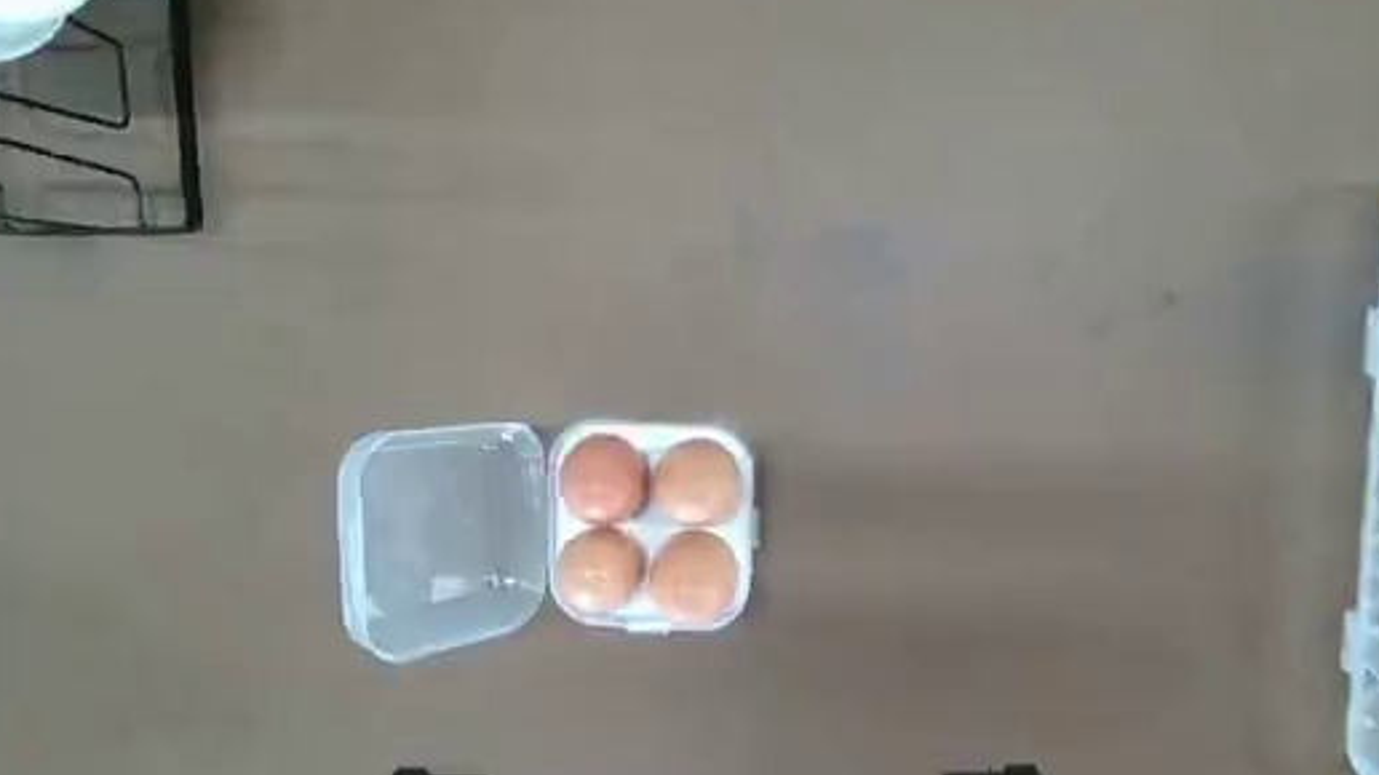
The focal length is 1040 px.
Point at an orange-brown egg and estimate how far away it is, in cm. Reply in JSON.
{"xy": [698, 575], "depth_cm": 49.4}
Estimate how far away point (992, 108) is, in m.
0.502
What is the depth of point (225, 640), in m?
0.571
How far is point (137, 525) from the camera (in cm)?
56.5
